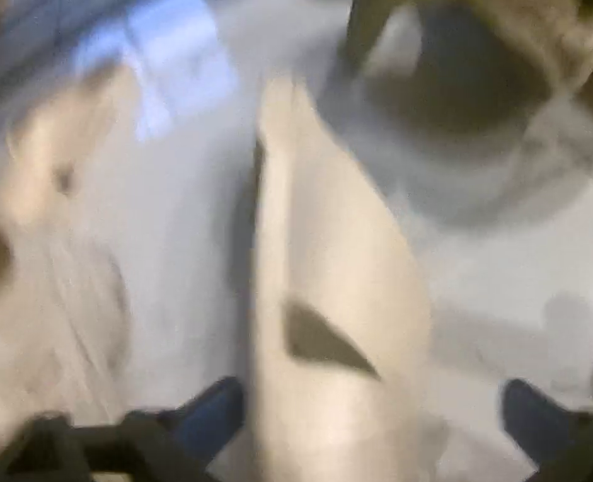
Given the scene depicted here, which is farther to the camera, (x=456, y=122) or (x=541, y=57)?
(x=456, y=122)

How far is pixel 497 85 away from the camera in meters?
0.288

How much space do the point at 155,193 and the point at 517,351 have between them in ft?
0.830

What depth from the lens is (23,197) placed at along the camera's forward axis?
0.308 m

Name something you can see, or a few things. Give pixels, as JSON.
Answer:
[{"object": "beige pointed flat shoe", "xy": [329, 299]}]

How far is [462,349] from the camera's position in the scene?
206mm

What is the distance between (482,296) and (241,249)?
0.137 meters

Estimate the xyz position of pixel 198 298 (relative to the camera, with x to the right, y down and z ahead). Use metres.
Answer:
(-0.057, 0.032, 0.263)

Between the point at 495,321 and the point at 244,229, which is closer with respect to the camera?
the point at 495,321

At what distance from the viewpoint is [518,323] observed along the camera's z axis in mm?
204

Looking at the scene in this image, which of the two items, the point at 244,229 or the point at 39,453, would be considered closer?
the point at 39,453

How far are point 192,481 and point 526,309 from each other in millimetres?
188

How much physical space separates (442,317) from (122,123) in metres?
0.313

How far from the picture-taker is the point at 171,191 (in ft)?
1.043

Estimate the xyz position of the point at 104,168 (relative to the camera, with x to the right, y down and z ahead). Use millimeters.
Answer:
(-158, -60, 357)

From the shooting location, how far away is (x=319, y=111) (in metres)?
0.319

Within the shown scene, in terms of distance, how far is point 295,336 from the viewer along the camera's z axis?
14.9cm

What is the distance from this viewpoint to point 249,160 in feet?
1.021
